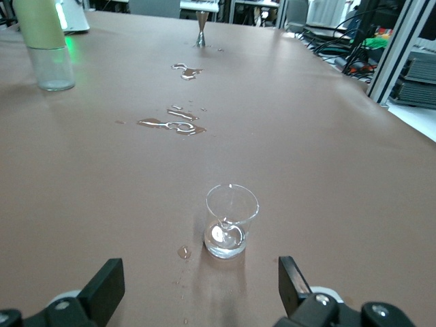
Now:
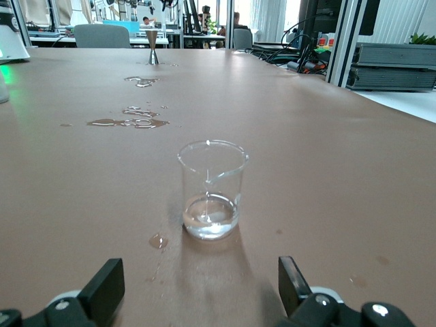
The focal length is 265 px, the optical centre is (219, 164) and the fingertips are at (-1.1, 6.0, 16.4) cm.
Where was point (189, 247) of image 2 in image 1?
[205, 261]
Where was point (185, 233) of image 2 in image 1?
[204, 249]
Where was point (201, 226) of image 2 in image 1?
[216, 247]
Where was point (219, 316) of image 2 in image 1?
[218, 319]
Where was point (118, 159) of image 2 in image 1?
[160, 167]
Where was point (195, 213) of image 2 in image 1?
[213, 235]
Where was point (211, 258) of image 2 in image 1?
[220, 273]
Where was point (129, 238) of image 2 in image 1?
[163, 246]
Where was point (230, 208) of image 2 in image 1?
[240, 236]
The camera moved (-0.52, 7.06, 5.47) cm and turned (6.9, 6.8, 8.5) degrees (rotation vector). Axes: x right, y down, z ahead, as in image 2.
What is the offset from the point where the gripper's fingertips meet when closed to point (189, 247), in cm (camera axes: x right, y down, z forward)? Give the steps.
Same point in image 1: (205, 261)
Lens distortion: small
Without the rotation = (205, 261) rotated by (-6.9, -6.8, -8.5) degrees = (190, 304)
Parallax in y = 304 − 247 = 57 px
Pixels from centre = 304 − 164 = 140 px
Depth = (focal length × move down − pixels from centre × move ahead) / parallax = (265 × 7.06 − 140 × 5.47) / 57 = (1870.9 − 765.8) / 57 = 1105.1 / 57 = 19.4 cm
Right of the camera = (x − centre x) × depth / focal length = (189 − 219) × 19.4 / 265 = -2.2 cm
Down from the camera = (y − centre y) × depth / focal length = (247 − 164) × 19.4 / 265 = 6.1 cm
From the fingertips = (right, down, depth) − fingertips = (-2.2, 6.1, 19.4) − (-1.1, 6.0, 16.4) = (-1.1, 0.1, 3.0) cm
Would the fingertips close on that exact spot? no
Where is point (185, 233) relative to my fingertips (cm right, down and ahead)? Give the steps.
Same point in image 1: (204, 249)
Lens distortion: small
Without the rotation = (204, 249) rotated by (-6.9, -6.8, -8.5) degrees = (187, 291)
Parallax in y = 291 − 233 = 58 px
Pixels from centre = 291 − 164 = 127 px
Depth = (focal length × move down − pixels from centre × move ahead) / parallax = (265 × 7.06 − 127 × 5.47) / 58 = (1870.9 − 694.69) / 58 = 1176.21 / 58 = 20.3 cm
Right of the camera = (x − centre x) × depth / focal length = (185 − 219) × 20.3 / 265 = -2.6 cm
Down from the camera = (y − centre y) × depth / focal length = (233 − 164) × 20.3 / 265 = 5.3 cm
From the fingertips = (right, down, depth) − fingertips = (-2.6, 5.3, 20.3) − (-1.1, 6.0, 16.4) = (-1.5, -0.7, 3.9) cm
Would the fingertips close on that exact spot? no
